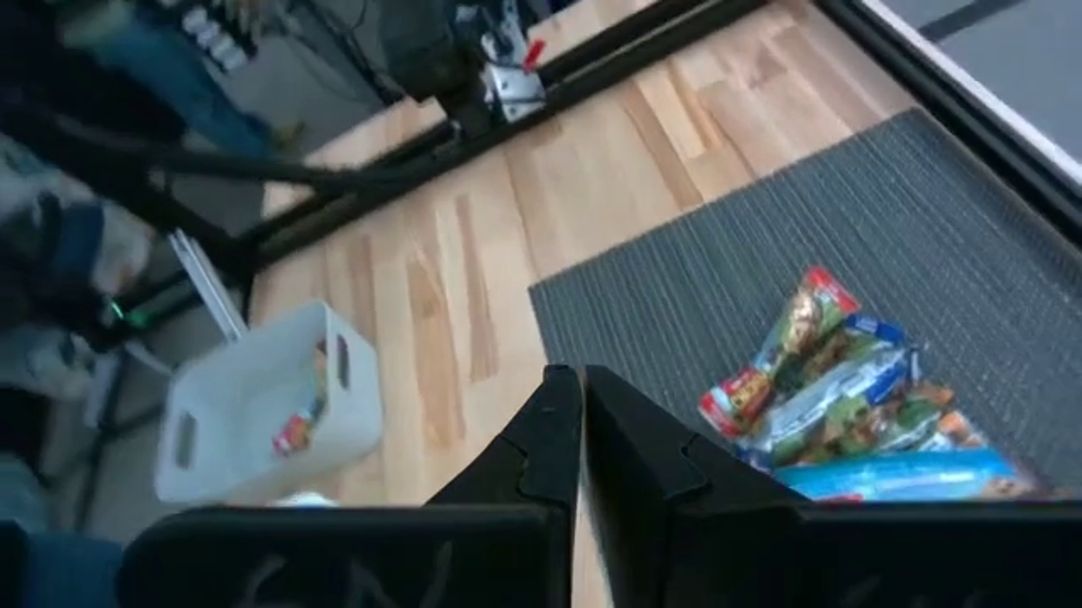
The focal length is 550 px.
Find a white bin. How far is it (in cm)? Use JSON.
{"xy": [239, 390], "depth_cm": 57.3}
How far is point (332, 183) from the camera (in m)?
0.641
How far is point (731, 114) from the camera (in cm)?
52.2
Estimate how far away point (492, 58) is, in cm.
63.6
